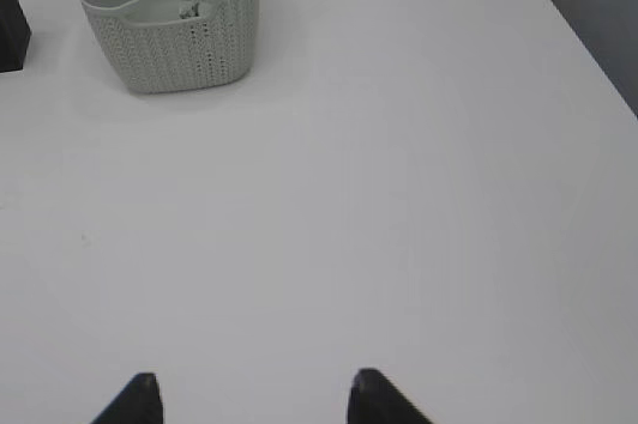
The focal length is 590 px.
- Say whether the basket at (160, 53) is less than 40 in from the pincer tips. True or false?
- true
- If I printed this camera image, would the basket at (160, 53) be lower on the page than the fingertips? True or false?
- false
